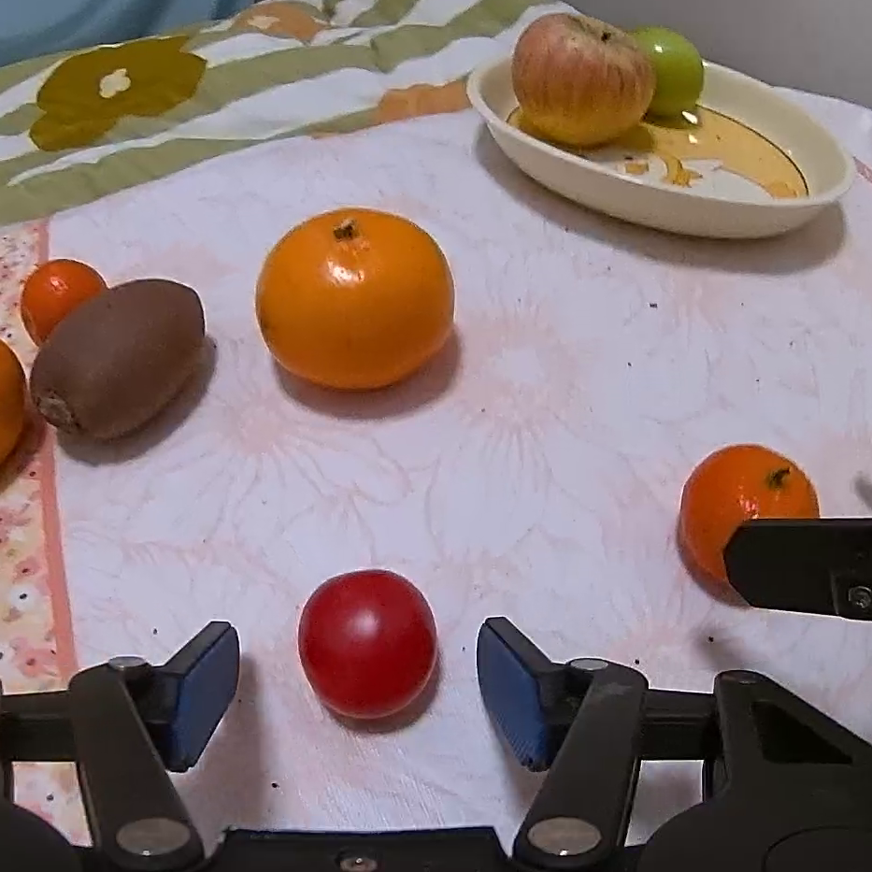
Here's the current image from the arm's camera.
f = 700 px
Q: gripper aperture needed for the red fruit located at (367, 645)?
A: 30 millimeters
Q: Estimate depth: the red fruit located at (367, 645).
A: 139 millimeters
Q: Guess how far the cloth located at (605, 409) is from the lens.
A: 211 millimeters
